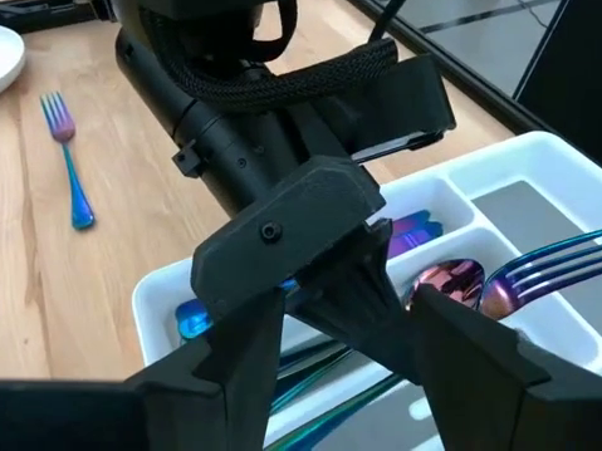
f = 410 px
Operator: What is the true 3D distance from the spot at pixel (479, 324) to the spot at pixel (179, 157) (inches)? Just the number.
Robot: 6.2
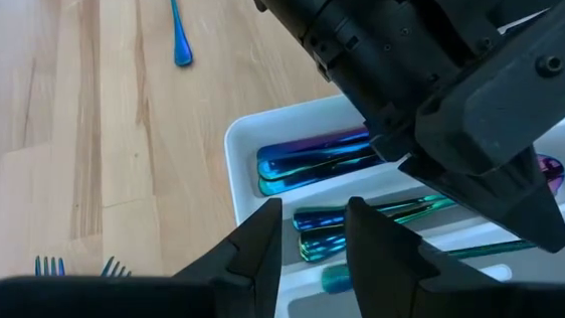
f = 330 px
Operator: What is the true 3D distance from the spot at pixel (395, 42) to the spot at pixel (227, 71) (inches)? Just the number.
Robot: 9.0
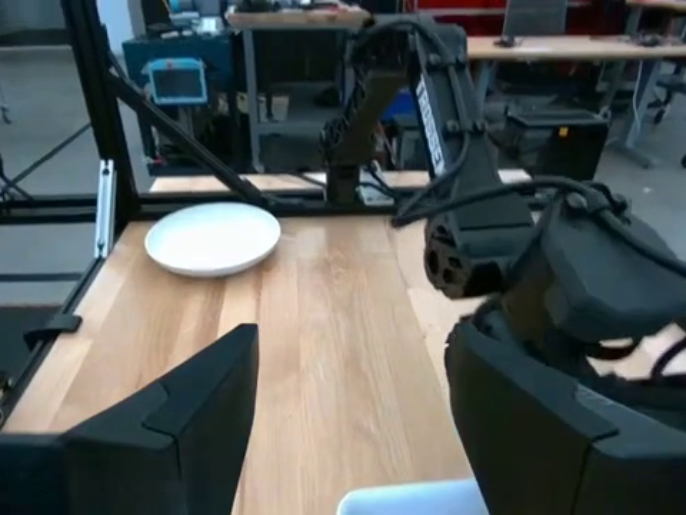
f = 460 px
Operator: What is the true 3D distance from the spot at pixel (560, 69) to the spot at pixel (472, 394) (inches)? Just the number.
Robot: 161.3
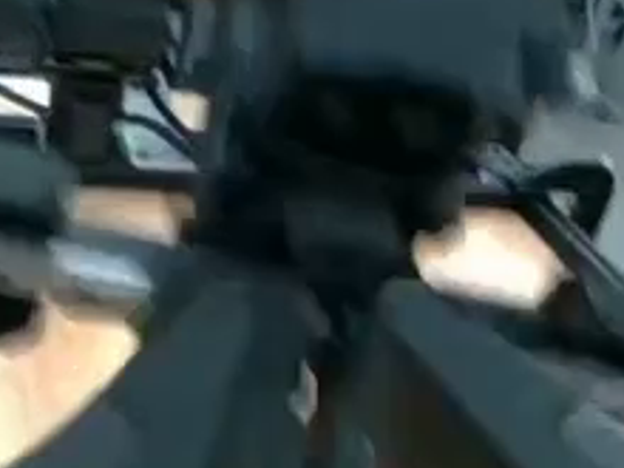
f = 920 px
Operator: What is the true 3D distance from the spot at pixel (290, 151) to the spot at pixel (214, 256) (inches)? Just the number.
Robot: 1.1
